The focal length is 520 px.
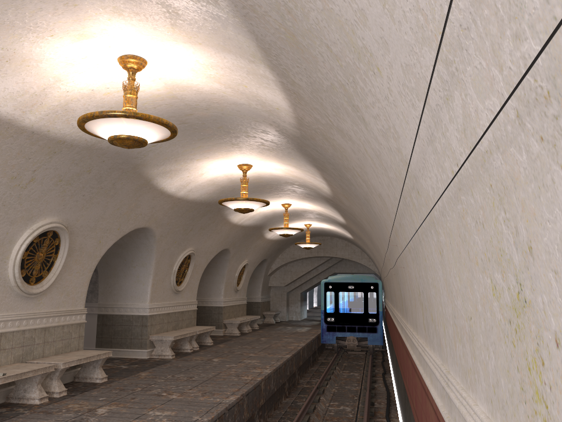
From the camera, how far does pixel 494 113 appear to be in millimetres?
1030

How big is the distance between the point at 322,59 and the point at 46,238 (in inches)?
265

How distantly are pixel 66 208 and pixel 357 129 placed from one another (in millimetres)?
5854

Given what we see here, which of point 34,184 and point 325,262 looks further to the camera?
point 325,262

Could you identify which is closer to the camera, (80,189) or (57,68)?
(57,68)

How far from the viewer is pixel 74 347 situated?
29.7 feet

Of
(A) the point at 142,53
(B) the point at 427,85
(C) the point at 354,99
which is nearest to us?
(B) the point at 427,85

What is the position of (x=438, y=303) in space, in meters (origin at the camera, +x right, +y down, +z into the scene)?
(0.84, 0.49, 2.77)

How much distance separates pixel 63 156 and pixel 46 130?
28.5 inches

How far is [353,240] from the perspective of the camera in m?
20.9

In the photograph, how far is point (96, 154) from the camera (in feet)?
24.7

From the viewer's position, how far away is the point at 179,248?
12985 mm

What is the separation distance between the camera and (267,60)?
4.32m

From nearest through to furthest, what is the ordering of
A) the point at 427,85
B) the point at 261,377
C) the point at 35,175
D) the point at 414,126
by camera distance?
1. the point at 427,85
2. the point at 414,126
3. the point at 35,175
4. the point at 261,377

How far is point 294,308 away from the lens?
86.4ft

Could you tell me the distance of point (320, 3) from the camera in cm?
233

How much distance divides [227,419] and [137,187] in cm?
431

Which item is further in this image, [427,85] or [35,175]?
[35,175]

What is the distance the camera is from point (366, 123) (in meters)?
3.19

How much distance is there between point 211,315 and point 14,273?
1090 cm

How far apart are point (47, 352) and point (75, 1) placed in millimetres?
6008

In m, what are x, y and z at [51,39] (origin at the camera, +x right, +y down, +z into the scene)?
(-2.19, -1.63, 4.89)

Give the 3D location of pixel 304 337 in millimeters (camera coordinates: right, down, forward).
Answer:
(773, 4208, 17195)
